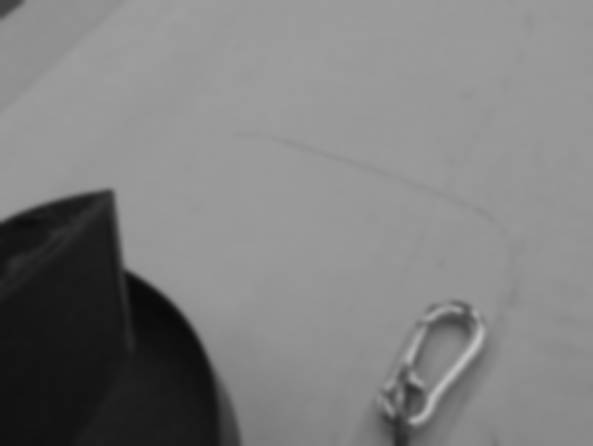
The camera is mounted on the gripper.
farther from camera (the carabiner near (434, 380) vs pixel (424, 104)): pixel (424, 104)
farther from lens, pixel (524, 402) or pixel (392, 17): pixel (392, 17)
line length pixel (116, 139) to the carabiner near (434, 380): 172 mm
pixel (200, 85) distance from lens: 322 mm
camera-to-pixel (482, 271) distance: 242 mm
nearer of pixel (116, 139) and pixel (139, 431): pixel (139, 431)
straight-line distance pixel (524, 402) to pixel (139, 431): 120 mm
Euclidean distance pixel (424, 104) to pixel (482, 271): 87 mm
